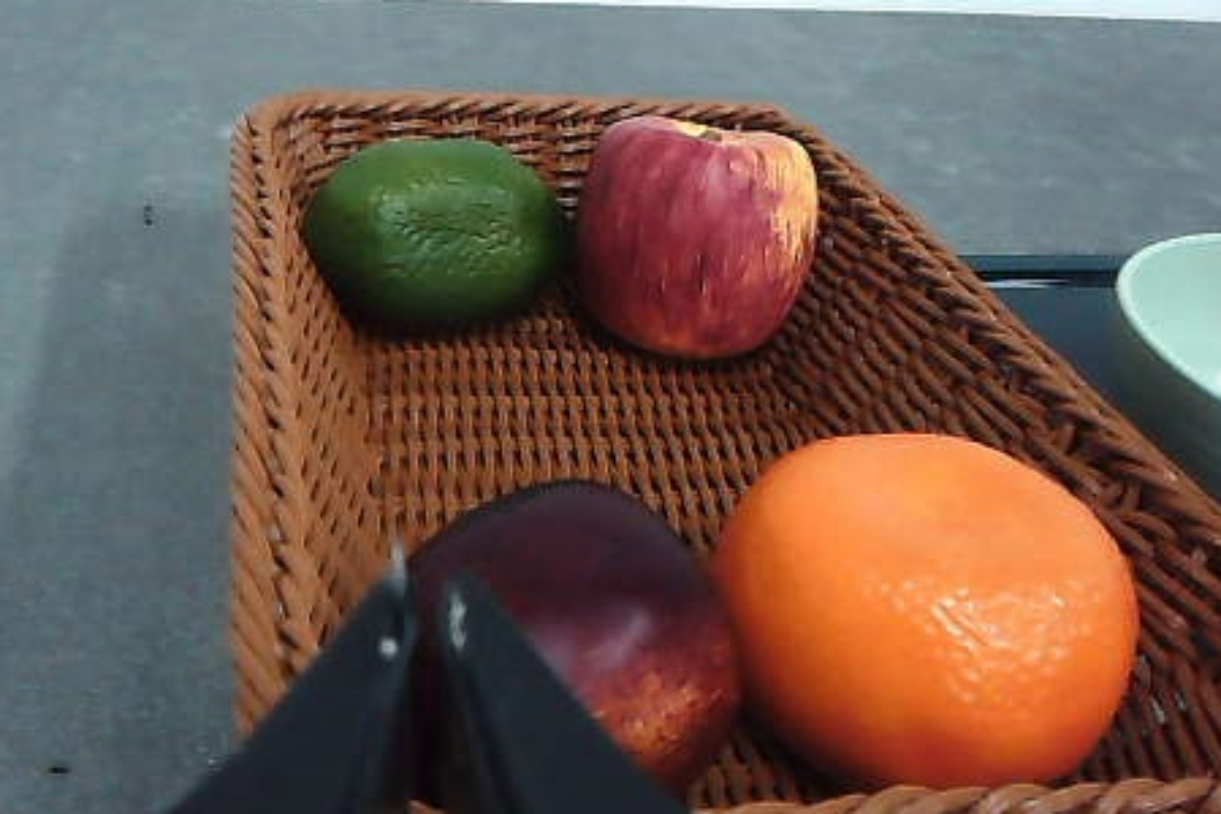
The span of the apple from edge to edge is 2.7 inches.
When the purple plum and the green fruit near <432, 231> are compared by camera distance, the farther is the green fruit.
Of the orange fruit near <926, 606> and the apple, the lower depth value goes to the orange fruit.
